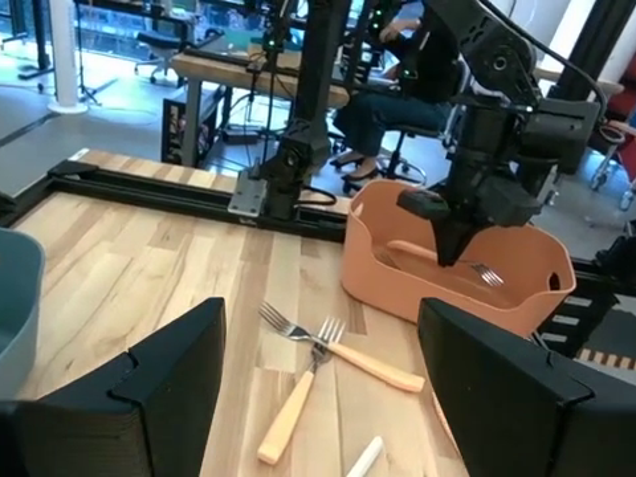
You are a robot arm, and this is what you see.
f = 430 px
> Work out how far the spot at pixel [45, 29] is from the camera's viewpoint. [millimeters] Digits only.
3669
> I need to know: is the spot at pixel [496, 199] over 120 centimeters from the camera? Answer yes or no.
no
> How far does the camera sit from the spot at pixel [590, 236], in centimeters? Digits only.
320.7
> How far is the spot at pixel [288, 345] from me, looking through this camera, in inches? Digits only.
18.9
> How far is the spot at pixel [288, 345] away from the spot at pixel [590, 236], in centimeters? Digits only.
336.8
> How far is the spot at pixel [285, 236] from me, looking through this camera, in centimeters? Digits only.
68.3
